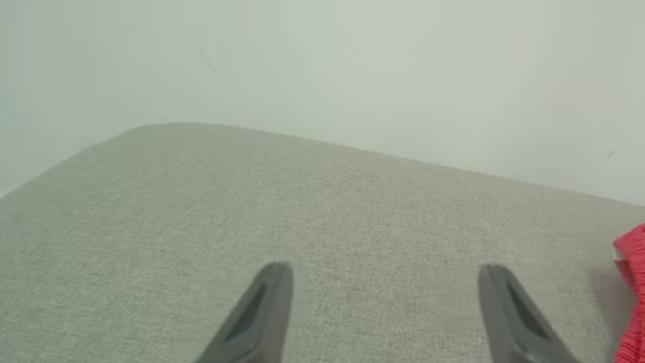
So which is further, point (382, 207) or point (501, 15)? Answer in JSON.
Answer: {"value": "point (501, 15)"}
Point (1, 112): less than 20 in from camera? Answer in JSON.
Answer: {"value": false}
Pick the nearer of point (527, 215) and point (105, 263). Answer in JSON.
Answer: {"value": "point (105, 263)"}
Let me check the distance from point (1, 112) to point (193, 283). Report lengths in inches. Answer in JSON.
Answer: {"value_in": 26.3}
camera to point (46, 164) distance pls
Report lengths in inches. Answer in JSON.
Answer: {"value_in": 30.8}
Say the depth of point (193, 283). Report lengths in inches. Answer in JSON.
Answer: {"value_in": 10.6}
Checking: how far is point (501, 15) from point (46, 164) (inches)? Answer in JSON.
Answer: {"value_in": 27.9}
